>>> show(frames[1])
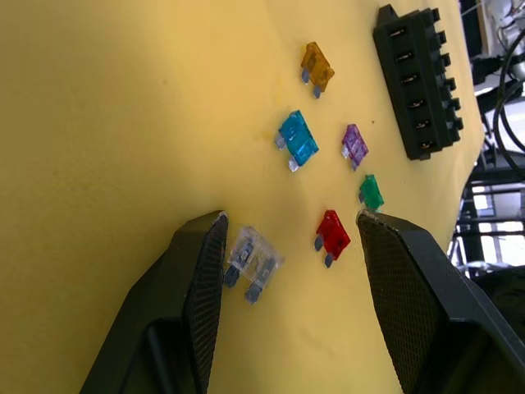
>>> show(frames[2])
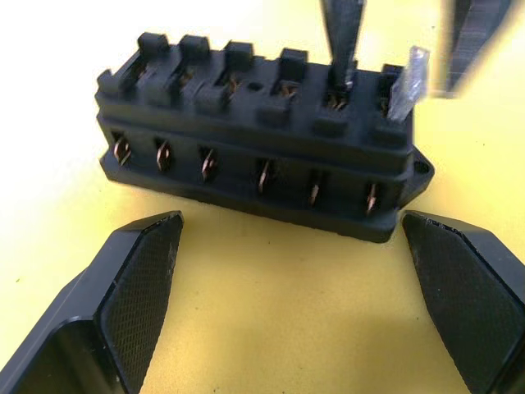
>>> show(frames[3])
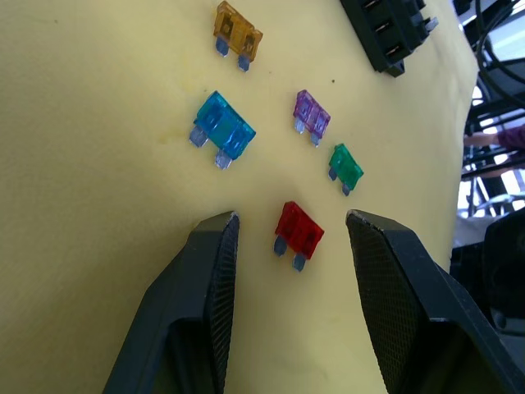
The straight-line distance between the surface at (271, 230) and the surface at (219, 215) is 2.1 cm.
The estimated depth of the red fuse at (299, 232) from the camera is 11.4 cm.
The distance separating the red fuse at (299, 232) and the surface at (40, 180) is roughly 7.8 cm.
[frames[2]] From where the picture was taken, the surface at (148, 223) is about 8.1 cm away.
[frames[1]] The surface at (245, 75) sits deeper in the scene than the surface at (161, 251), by 2.8 cm.
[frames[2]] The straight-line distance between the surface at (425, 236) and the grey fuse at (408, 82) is 4.1 cm.
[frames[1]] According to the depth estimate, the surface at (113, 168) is 7.5 cm from the camera.
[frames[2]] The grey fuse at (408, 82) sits 7.5 cm from the camera.
